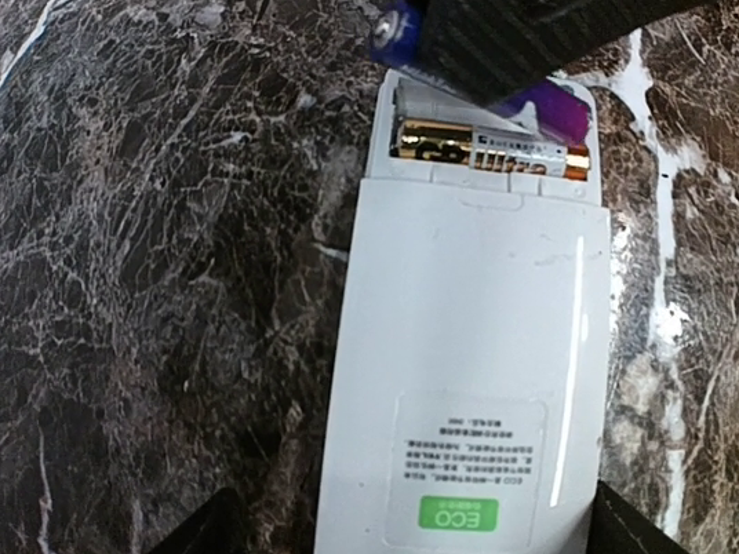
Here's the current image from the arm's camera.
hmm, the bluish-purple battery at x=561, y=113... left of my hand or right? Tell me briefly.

Confirmed: right.

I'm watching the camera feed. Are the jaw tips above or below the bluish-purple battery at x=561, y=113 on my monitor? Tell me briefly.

In the photo, the jaw tips are below the bluish-purple battery at x=561, y=113.

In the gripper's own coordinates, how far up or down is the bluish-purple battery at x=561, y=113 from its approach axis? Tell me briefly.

A correction of 8 cm up.

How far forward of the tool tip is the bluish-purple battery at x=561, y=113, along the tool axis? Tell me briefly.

Looks like 2 cm.

